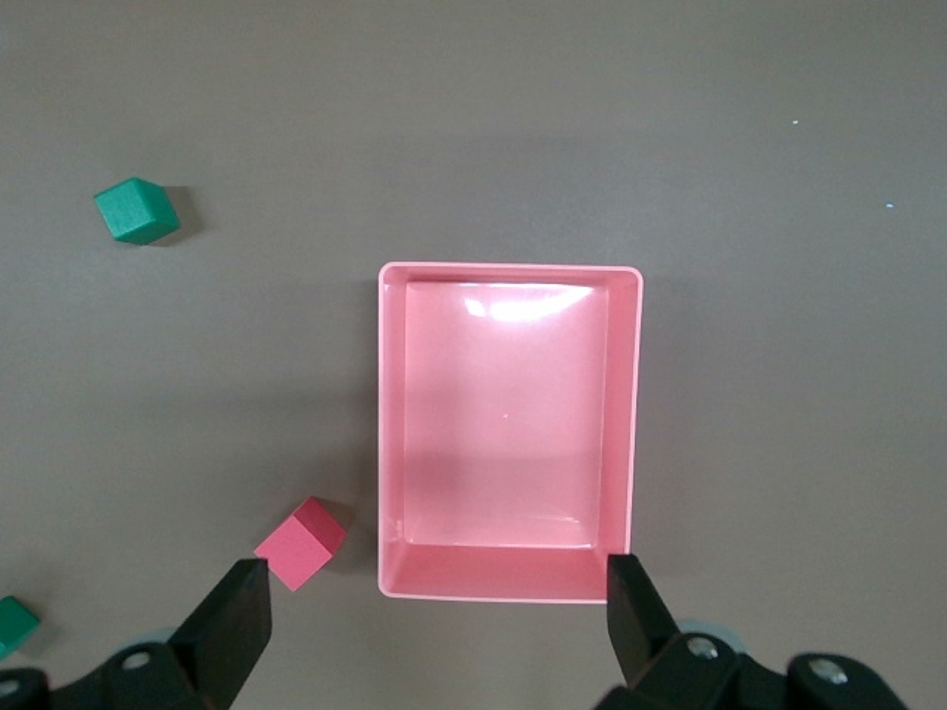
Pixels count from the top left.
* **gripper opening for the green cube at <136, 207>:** 64 mm
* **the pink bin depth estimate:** 625 mm
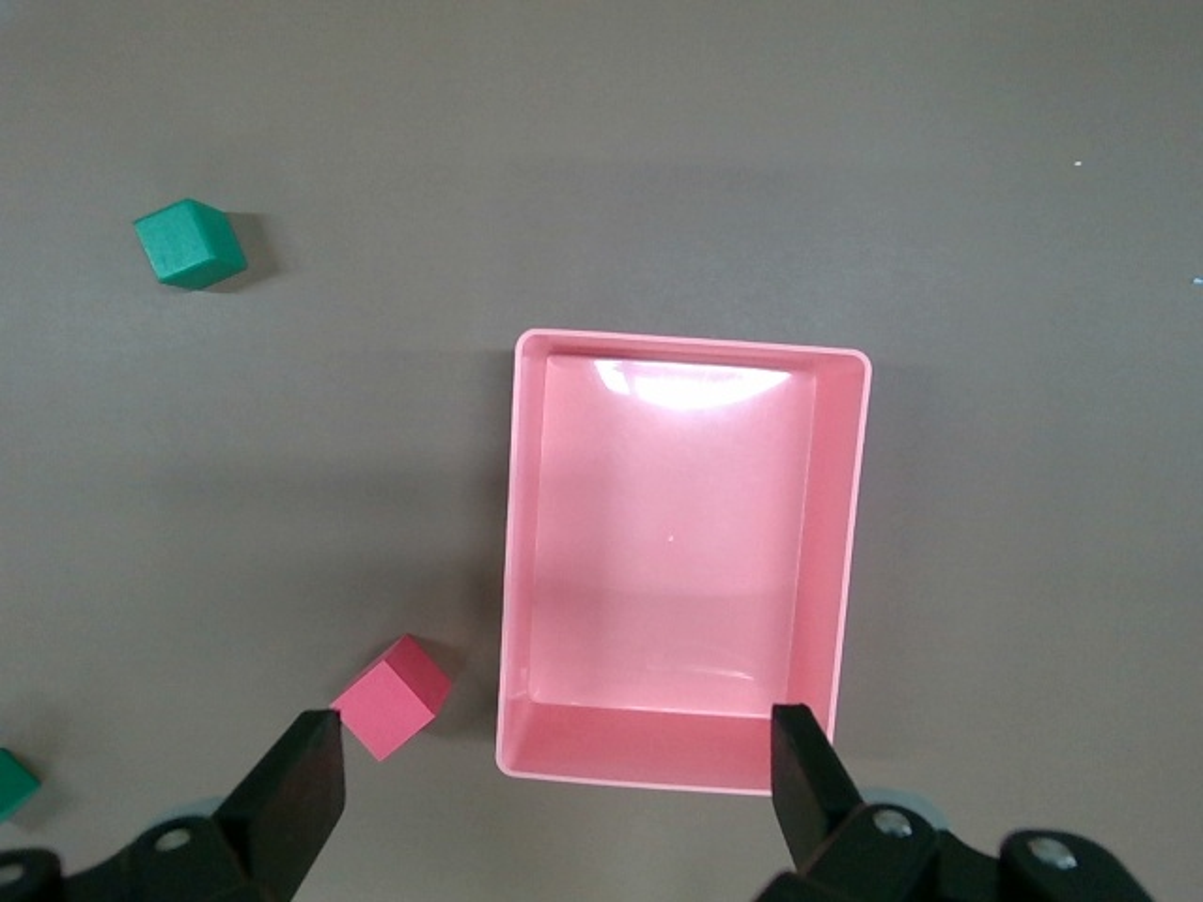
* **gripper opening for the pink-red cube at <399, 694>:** 80 mm
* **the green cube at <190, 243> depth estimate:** 536 mm
